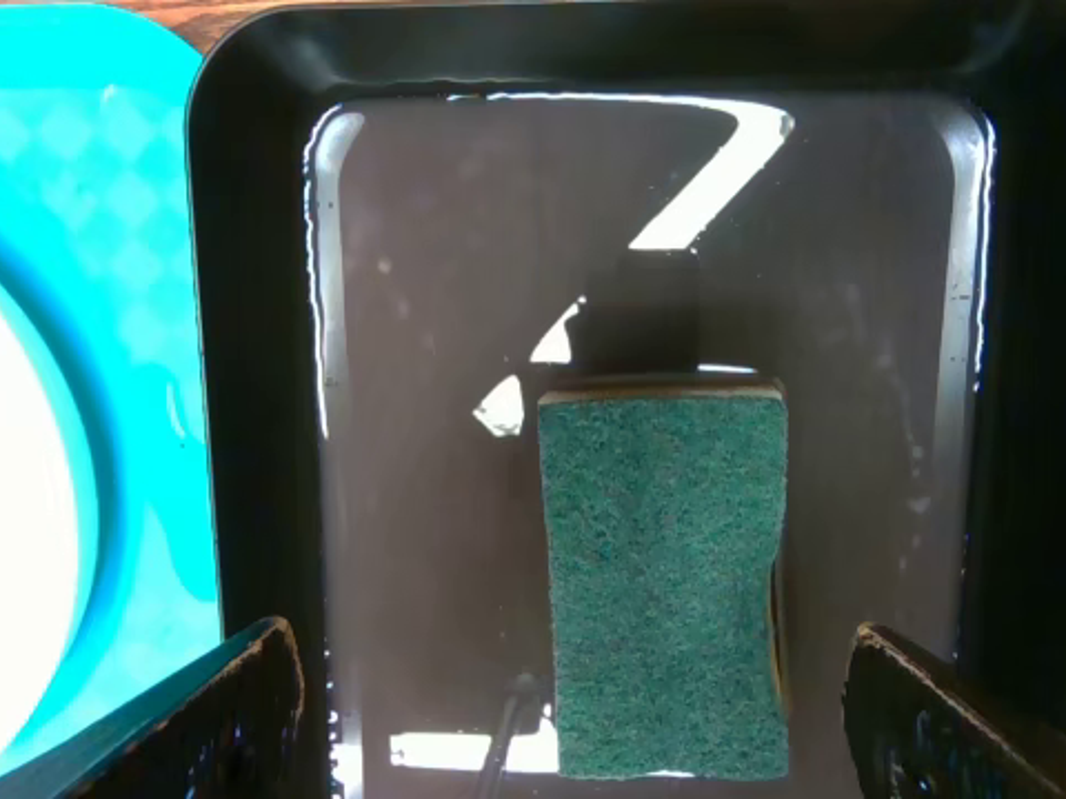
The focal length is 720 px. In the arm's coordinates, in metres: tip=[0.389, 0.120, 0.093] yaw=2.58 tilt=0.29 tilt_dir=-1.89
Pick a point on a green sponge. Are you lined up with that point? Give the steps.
Green sponge: pixel (660, 456)
Where the gripper would land: (590, 510)
Error right in the image ≈ 0.015 m
Error up in the image ≈ 0.012 m
Image right, in the arm's axes = (cos(yaw), sin(yaw)) = (cos(2.58), sin(2.58)) = (-0.846, 0.533)
Image up, in the arm's axes = (-sin(yaw), cos(yaw)) = (-0.533, -0.846)
Move = error right × image right + error up × image up = 0.015 × (-0.846, 0.533) + 0.012 × (-0.533, -0.846) = (-0.019, -0.002) m
New position = tip + move = (0.389, 0.120) + (-0.019, -0.002) = (0.370, 0.118) m
Length of the move = √((-0.019)² + (-0.002)²) = 0.019 m
Lined up (within 0.02 m)? 0.019 < 0.02, so yes
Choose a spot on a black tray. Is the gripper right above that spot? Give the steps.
Black tray: pixel (1027, 63)
Where the gripper would land: (590, 510)
Error right in the image ≈ 0.089 m
Error up in the image ≈ 0.095 m
Image right, in the arm's axes = (cos(yaw), sin(yaw)) = (cos(2.58), sin(2.58)) = (-0.846, 0.533)
Image up, in the arm's axes = (-sin(yaw), cos(yaw)) = (-0.533, -0.846)
Move = error right × image right + error up × image up = 0.089 × (-0.846, 0.533) + 0.095 × (-0.533, -0.846) = (-0.126, -0.033) m
New position = tip + move = (0.389, 0.120) + (-0.126, -0.033) = (0.263, 0.087) m
Length of the move = √((-0.126)² + (-0.033)²) = 0.130 m
Lined up (within 0.02 m)? 0.130 ≥ 0.02, so no
